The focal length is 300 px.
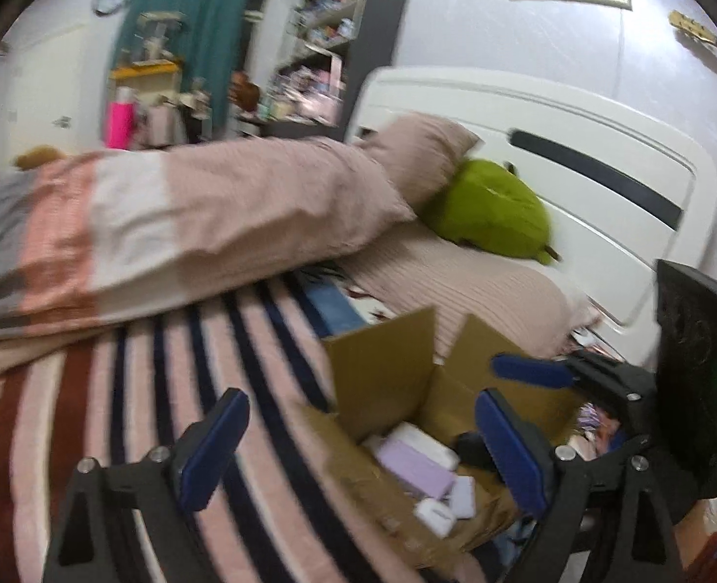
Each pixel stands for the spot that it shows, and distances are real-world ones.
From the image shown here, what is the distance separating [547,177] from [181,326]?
883 millimetres

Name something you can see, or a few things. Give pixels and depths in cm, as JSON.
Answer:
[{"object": "white headboard", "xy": [584, 160], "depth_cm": 53.3}, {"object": "purple box", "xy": [412, 465], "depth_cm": 27.1}]

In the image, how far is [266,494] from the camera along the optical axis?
0.249 metres

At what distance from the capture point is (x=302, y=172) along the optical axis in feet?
1.726

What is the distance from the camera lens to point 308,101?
1.372 meters

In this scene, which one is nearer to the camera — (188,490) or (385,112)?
(188,490)

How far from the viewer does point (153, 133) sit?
1.684 m

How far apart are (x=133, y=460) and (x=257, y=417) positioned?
0.171m

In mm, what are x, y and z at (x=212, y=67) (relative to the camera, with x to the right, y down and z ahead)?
(-1240, -1922, 1803)

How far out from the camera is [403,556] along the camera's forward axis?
0.673ft

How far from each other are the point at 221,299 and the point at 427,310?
0.395 meters

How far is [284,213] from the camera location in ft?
1.606

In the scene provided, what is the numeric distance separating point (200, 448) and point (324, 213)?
19.38 inches

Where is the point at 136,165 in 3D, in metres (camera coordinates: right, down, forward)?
(-0.445, -0.261, 0.444)

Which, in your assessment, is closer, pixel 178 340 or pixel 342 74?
pixel 178 340

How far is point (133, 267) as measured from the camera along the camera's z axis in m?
0.371

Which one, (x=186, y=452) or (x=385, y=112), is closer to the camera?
(x=186, y=452)

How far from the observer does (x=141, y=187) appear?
41.6cm
